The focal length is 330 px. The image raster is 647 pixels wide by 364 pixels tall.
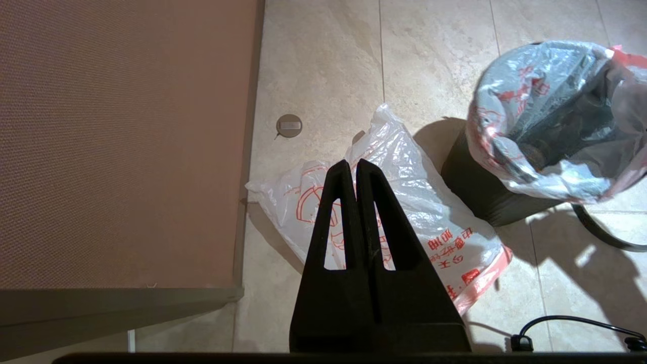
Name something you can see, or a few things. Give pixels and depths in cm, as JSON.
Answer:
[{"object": "new bag", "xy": [429, 217], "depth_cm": 58.6}]

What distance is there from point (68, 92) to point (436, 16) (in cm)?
90.3

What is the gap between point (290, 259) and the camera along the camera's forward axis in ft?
2.151

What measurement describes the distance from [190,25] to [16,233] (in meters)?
0.317

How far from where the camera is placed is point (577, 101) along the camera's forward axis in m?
0.544

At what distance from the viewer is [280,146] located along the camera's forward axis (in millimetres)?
727

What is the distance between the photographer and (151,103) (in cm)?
31.9

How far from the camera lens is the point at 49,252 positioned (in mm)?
208

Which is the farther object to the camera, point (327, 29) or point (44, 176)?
point (327, 29)

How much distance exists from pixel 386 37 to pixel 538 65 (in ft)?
1.367

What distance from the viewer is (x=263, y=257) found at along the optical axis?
25.54 inches

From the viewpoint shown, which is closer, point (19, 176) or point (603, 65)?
point (19, 176)

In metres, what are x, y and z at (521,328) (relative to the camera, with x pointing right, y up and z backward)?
(0.391, -0.278, -0.639)

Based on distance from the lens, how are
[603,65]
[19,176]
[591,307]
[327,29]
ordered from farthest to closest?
1. [327,29]
2. [591,307]
3. [603,65]
4. [19,176]

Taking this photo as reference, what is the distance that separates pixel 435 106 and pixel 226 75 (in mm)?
491

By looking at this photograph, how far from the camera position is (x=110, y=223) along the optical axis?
0.855 feet

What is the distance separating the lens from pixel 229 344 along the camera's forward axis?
61.5 centimetres

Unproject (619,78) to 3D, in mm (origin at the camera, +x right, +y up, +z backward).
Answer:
(453, 164, -498)
